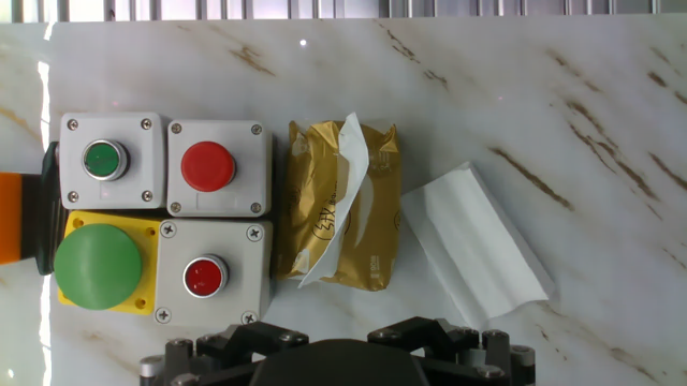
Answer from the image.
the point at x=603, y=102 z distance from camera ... 43 centimeters
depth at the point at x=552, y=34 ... 43 centimeters
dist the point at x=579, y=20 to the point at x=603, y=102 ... 7 centimeters
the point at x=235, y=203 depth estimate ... 35 centimeters
